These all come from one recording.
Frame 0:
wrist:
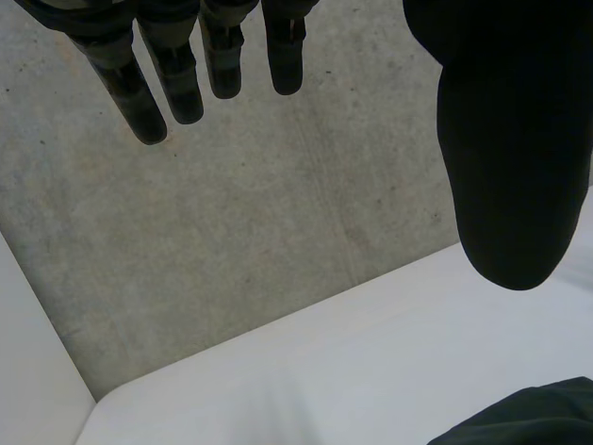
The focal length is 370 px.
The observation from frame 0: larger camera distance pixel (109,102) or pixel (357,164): Pixel (357,164).
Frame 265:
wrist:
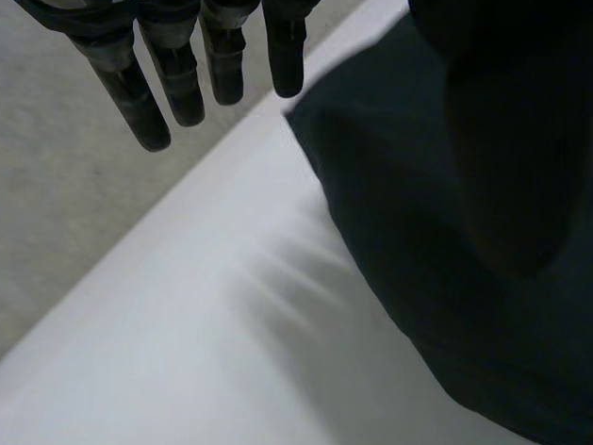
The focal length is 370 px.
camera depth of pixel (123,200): 60.9cm.
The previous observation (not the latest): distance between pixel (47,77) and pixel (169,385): 56.7cm.
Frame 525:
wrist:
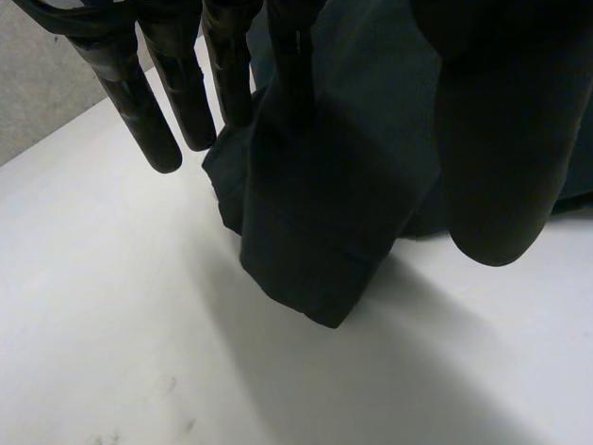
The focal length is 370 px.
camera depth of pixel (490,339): 15.8cm.
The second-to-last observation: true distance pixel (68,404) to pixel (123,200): 34.1cm.
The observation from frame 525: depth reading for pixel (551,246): 17.7cm.
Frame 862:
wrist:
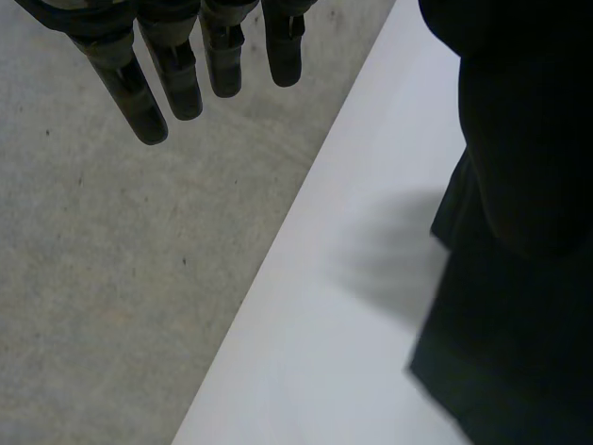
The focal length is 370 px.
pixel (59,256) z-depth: 46.2cm.
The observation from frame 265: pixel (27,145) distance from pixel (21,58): 11.6cm.
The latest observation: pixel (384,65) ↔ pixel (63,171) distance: 42.3cm.
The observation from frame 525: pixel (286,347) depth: 18.0cm.
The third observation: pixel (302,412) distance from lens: 15.9cm.
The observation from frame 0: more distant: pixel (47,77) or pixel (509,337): Pixel (47,77).
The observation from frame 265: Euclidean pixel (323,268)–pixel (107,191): 46.6cm.
